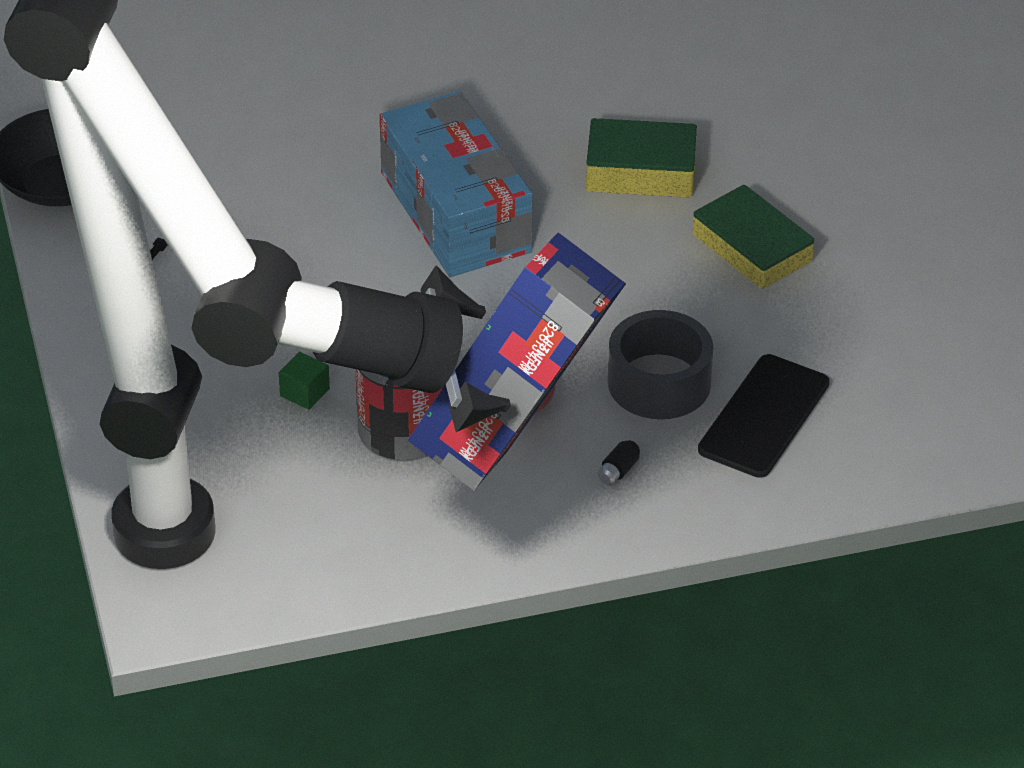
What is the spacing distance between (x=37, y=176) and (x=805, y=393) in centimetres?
80.5

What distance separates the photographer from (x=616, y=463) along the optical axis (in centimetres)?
298.5

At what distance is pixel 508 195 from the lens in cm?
316.0

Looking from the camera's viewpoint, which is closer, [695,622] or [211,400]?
[211,400]

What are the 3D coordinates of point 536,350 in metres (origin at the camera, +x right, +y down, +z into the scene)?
(0.020, -0.027, 2.658)

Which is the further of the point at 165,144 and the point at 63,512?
the point at 63,512

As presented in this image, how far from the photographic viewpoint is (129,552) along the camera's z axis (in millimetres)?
2914

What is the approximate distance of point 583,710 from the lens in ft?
12.047

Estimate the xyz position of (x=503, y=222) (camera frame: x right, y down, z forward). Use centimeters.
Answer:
(-0.8, -15.5, 317.3)

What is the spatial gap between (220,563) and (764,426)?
51.6 cm

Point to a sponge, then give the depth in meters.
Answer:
[641, 157], 3.259 meters

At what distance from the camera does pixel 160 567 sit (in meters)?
2.914

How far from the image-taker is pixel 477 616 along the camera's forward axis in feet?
9.523

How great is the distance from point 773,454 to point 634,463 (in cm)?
12.8

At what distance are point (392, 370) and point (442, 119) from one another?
0.645 metres

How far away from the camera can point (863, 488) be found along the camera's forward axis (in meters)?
2.994

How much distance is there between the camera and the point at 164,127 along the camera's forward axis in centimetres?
255.9

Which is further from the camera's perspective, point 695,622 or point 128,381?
point 695,622

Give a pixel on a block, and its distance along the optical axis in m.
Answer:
[304, 380], 3.043 m
